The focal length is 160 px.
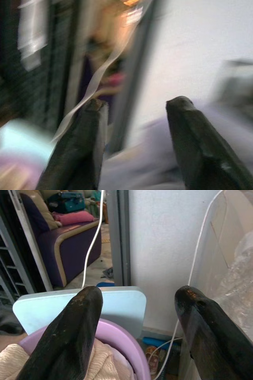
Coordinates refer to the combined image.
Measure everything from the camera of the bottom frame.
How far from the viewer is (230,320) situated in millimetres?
66

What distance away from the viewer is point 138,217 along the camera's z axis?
0.704m

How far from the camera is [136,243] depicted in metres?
0.771

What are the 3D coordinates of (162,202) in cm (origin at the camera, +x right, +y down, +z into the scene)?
(14.1, -32.9, 64.7)

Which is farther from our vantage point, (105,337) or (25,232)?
(25,232)

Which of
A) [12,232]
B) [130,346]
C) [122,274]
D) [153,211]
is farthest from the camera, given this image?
[12,232]

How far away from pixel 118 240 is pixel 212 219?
38.1 centimetres

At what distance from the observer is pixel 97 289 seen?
99mm

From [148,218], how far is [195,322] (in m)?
0.692

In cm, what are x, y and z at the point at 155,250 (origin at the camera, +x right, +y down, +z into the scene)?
(13.2, -16.1, 76.6)

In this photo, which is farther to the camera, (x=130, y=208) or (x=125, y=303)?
(x=130, y=208)

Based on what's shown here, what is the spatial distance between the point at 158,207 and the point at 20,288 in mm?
1107

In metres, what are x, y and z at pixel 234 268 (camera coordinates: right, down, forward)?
(0.132, -0.020, 0.199)

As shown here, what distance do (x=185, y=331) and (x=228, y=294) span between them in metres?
0.131

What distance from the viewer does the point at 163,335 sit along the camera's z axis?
1031mm

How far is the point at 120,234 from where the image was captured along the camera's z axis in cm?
71.2

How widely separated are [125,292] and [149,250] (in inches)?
15.99

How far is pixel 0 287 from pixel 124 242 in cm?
107.5

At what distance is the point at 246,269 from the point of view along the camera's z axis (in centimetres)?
18.1

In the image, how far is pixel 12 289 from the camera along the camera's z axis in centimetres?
119.2

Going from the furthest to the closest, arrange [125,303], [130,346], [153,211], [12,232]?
1. [12,232]
2. [153,211]
3. [125,303]
4. [130,346]

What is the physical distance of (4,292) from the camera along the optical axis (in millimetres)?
1224

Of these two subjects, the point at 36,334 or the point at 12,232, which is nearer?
the point at 36,334
